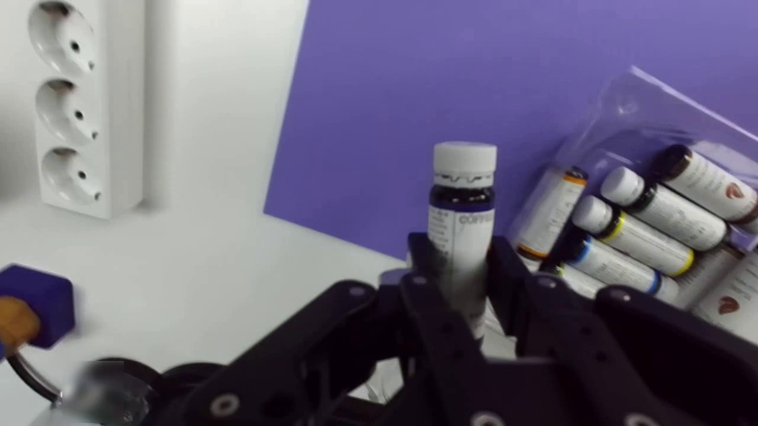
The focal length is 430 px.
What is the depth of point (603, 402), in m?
0.074
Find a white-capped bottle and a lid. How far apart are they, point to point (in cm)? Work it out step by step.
White-capped bottle: pixel (596, 258), depth ≈ 27.3 cm
Lid: pixel (622, 188), depth ≈ 26.6 cm
Offset across the image ≈ 4.5 cm
Depth offset = 27.3 - 26.6 = 0.7 cm
Straight-line distance = √(offset across the image² + depth offset²) = √(4.5² + 0.7²) = 4.6 cm
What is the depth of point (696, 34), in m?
0.247
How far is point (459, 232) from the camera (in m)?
0.154
